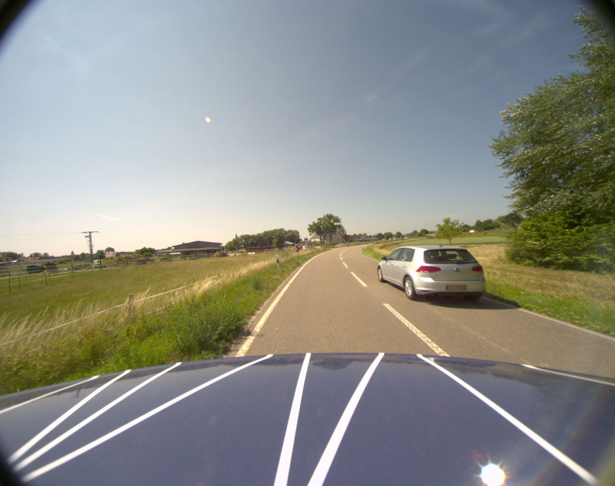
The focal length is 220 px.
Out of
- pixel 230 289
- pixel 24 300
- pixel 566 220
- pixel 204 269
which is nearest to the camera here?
pixel 230 289

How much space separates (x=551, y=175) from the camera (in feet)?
42.8

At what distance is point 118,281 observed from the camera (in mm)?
22288

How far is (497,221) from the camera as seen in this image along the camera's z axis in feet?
58.9

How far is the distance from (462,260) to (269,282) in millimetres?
7265

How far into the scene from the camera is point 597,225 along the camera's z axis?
40.1 feet

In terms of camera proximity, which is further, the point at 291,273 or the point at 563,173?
the point at 563,173

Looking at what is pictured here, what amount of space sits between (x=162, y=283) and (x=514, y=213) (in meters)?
29.8

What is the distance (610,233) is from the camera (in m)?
9.91

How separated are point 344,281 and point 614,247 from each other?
1295 cm

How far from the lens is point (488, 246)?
134 feet

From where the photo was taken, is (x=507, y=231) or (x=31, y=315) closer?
(x=31, y=315)

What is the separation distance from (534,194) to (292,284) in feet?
54.1

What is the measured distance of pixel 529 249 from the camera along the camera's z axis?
46.3 ft

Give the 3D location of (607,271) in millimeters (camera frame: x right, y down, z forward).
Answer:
(15687, 1361, 11331)

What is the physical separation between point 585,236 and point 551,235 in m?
2.20

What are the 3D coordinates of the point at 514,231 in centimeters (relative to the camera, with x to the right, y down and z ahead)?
(1479, -96, 1551)

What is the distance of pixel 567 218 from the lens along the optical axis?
1278 centimetres

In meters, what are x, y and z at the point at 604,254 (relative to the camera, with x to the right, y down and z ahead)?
(16.35, 0.47, 11.94)

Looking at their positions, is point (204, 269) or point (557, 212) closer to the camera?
point (557, 212)

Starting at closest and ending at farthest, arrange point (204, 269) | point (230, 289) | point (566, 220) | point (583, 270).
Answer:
point (230, 289), point (583, 270), point (566, 220), point (204, 269)

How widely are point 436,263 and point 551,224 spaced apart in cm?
1479

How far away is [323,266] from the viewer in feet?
50.0
